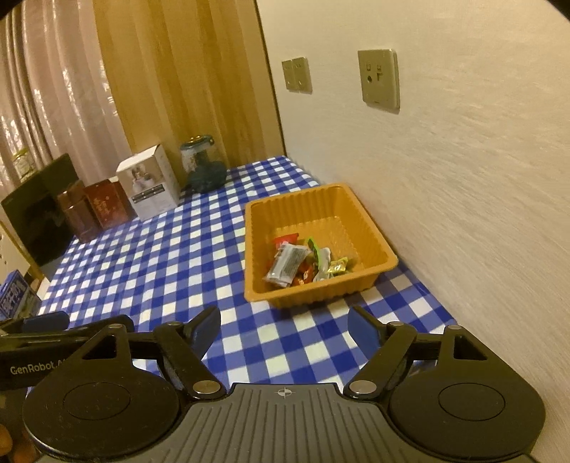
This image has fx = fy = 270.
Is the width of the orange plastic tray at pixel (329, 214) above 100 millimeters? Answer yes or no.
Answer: Yes.
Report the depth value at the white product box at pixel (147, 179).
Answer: 679 millimeters.
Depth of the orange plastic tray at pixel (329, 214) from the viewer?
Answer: 565 millimeters.
